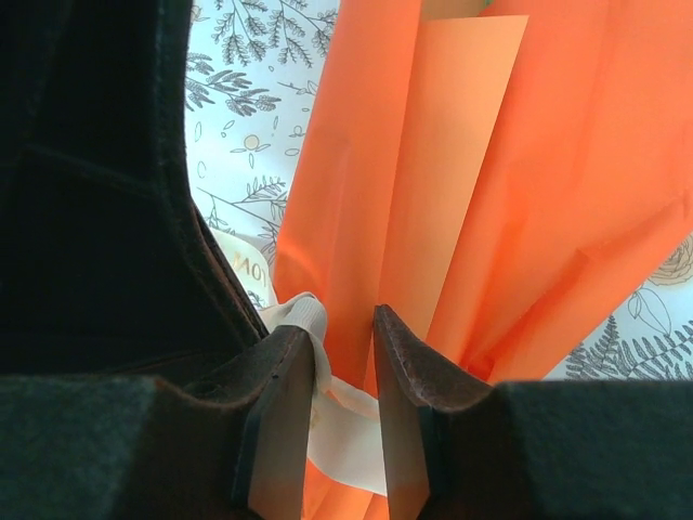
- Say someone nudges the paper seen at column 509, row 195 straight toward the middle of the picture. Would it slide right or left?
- left
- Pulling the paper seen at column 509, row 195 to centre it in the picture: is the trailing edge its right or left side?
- right
